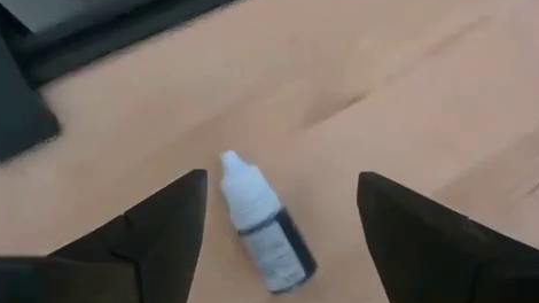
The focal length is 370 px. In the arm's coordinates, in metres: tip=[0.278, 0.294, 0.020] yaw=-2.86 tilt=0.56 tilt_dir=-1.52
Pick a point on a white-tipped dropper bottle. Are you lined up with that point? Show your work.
White-tipped dropper bottle: pixel (264, 222)
Where the gripper would land: (272, 184)
Offset right in the picture ≈ -0.006 m
Offset up in the picture ≈ -0.013 m
Picture right, in the arm's axes = (cos(yaw), sin(yaw)) = (cos(-2.86), sin(-2.86)) = (-0.961, -0.278)
Picture up, in the arm's axes = (-sin(yaw), cos(yaw)) = (0.278, -0.961)
Move = offset right × picture right + offset up × picture up = -0.006 × (-0.961, -0.278) + (-0.013) × (0.278, -0.961) = (0.002, 0.014) m
Target = tip + move = (0.278, 0.294) + (0.002, 0.014) = (0.280, 0.308) m
Distance to move = √(0.002² + 0.014²) = 0.014 m
Lined up (within 0.02 m)? 0.014 < 0.02, so yes
